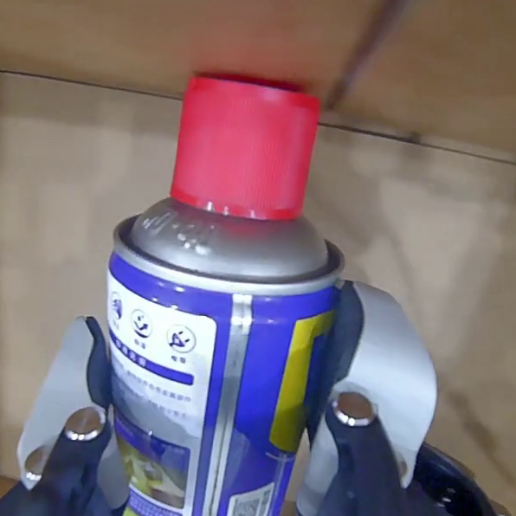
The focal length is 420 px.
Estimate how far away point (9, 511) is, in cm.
7.8
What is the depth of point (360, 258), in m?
0.159
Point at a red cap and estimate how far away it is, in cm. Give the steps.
Location: (246, 137)
Opposite edges: (178, 139), (310, 159)
Size in pixels = √((310 − 178)² + (159 − 139)²) = 134 px
Actual size ≈ 3.0 cm
Distance = focal length × actual size ÷ size in pixels = 420 × 3.0 ÷ 134 = 9.4 cm
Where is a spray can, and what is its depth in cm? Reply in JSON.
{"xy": [223, 283], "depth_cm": 8.3}
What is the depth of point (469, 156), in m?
0.139
